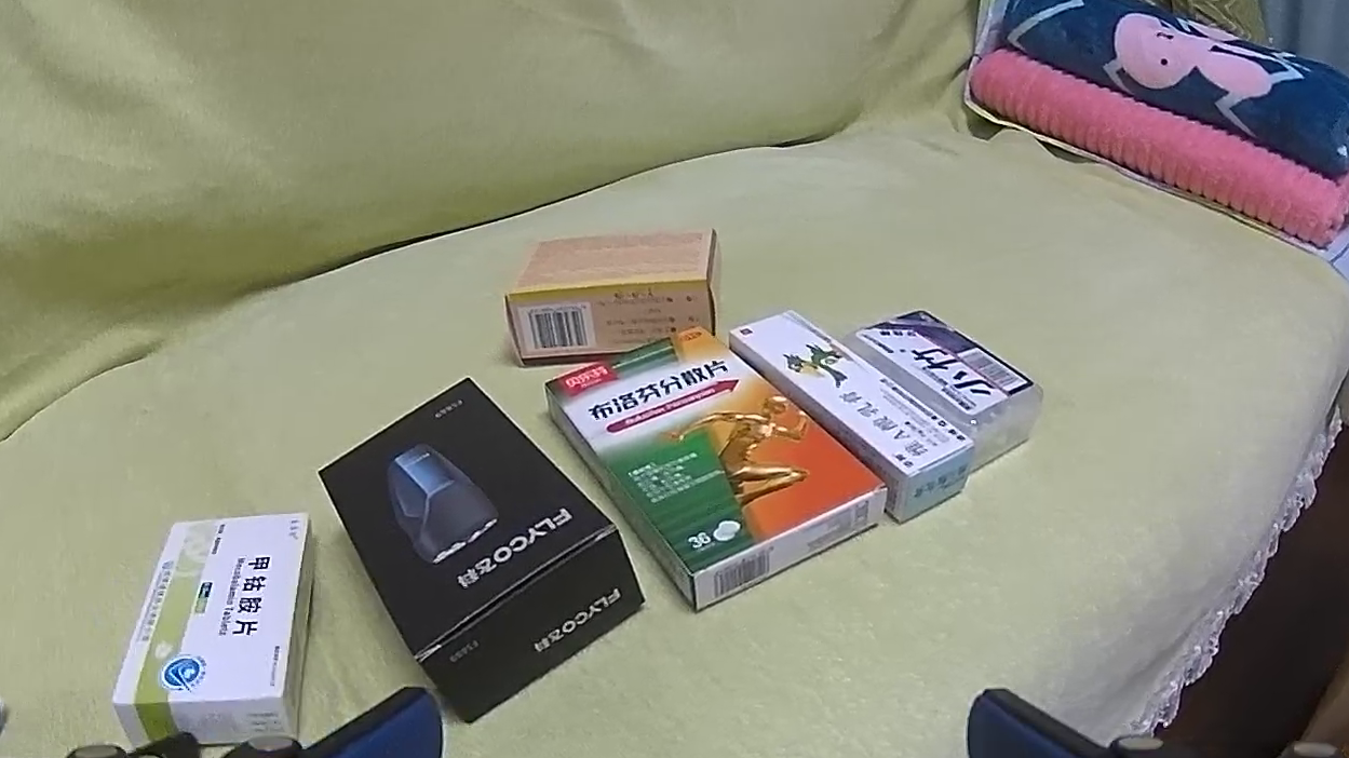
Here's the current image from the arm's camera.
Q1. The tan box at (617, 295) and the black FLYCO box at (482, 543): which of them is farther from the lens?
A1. I think the tan box.

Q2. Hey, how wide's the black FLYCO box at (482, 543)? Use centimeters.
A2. roughly 7.7 cm

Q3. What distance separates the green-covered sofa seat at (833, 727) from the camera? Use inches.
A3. Somewhere near 10.2 in.

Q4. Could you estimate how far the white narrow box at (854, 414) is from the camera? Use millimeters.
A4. Around 328 mm.

